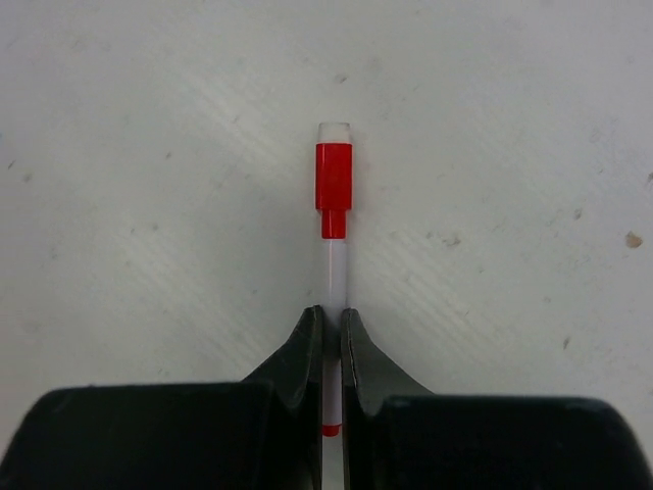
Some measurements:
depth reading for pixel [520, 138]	15.1 centimeters
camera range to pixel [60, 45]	14.9 centimeters
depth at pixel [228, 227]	15.1 centimeters
